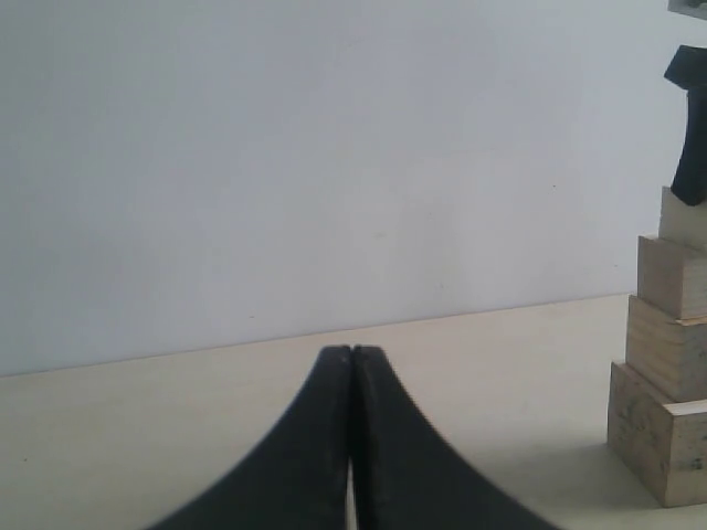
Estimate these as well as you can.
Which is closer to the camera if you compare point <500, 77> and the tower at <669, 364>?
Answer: the tower at <669, 364>
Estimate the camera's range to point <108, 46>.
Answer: 60.3 cm
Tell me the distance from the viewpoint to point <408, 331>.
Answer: 71.3 cm
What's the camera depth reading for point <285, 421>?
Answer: 8.4 cm
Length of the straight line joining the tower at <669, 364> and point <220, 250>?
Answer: 49.5 cm
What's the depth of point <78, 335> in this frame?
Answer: 69.1 cm
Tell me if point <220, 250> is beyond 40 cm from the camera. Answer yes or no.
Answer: yes
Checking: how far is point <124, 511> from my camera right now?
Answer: 44.5 cm
